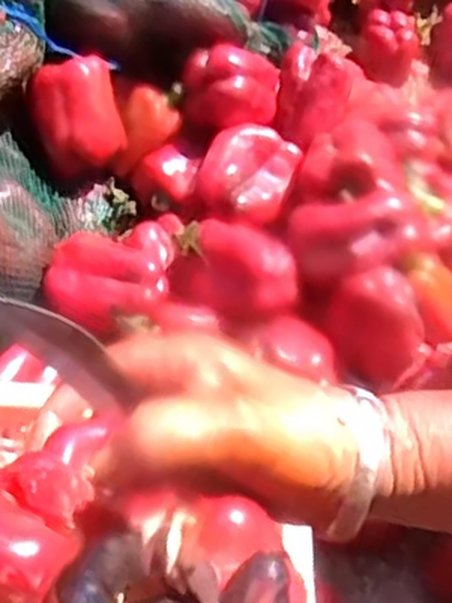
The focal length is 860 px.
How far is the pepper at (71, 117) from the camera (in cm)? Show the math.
Endpoints: (66, 59), (95, 176)
Actual size ≈ 12.3 cm
Size in the image = √((95 - 66)² + (176 - 59)²) = 121 px
Depth = focal length · actual size / size in the image = 860 · 12.3 / 121 = 87.4 cm
